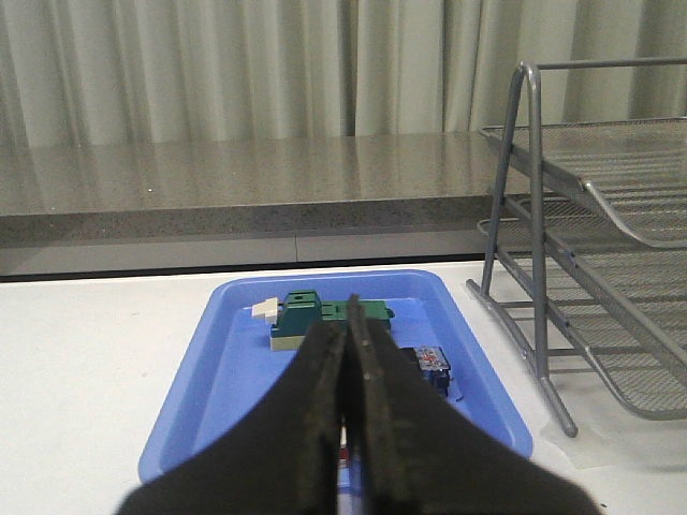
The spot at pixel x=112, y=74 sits 116.2 centimetres from the camera.
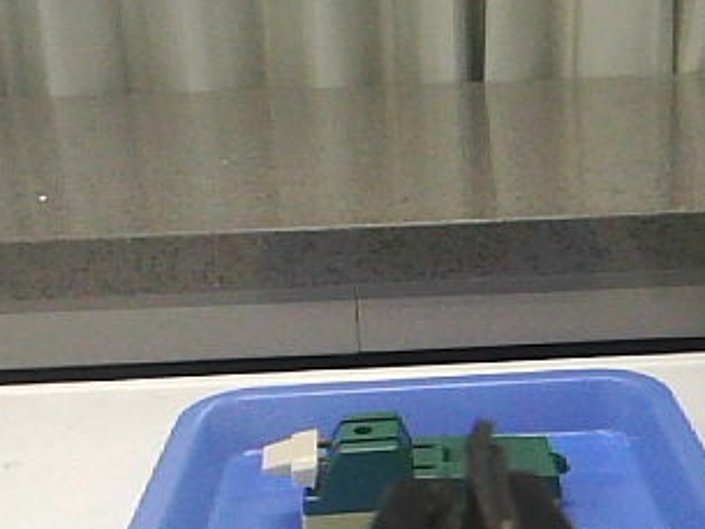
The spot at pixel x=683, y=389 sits 66.0 centimetres from the camera.
